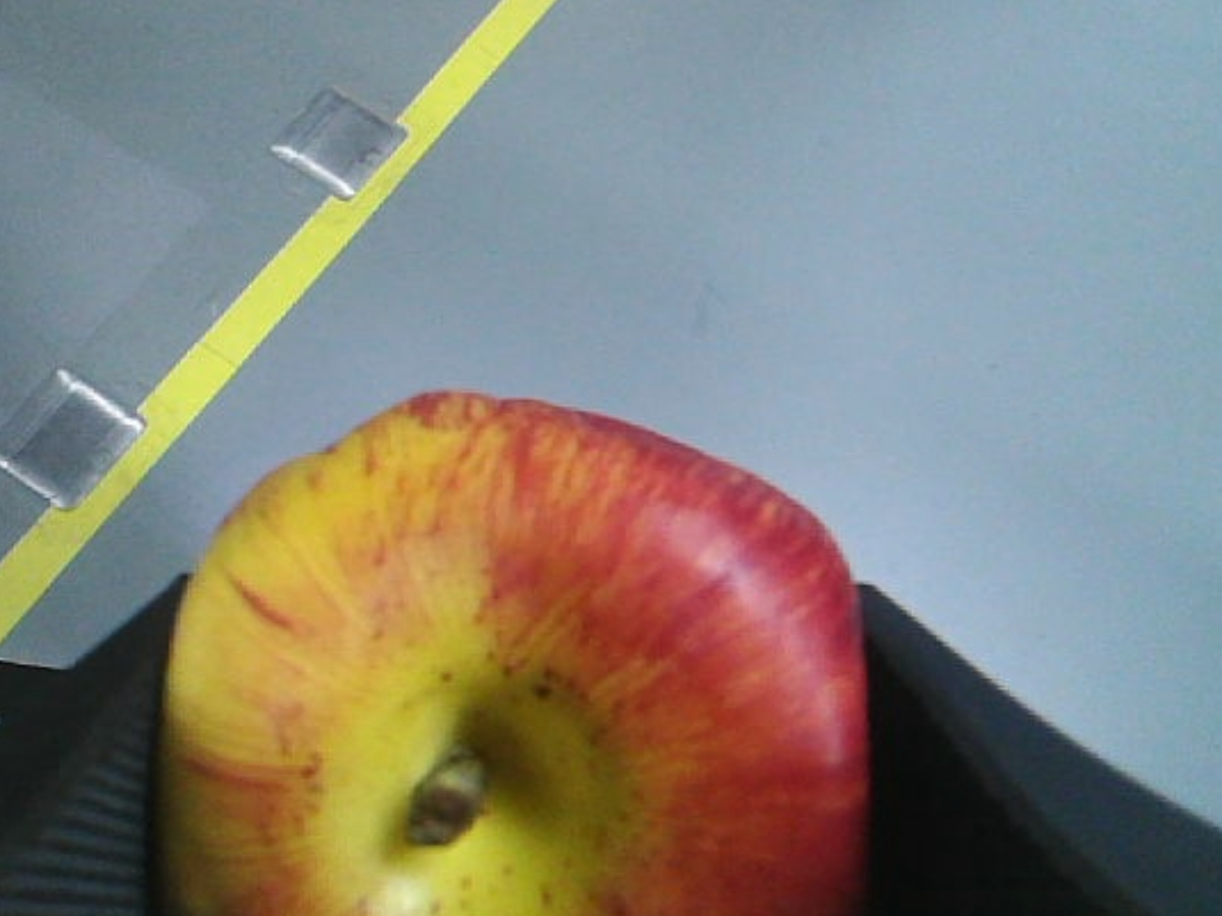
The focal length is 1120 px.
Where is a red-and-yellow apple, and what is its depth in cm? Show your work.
Position in the image: (558, 622)
Endpoints: (167, 678), (864, 678)
Size in the image = 864 - 167 = 697 px
Actual size ≈ 6.2 cm
Depth = focal length * actual size / size in the image = 1120 * 6.2 / 697 = 10.0 cm
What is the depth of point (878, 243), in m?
1.26
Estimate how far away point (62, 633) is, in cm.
107.4
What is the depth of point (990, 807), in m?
0.08
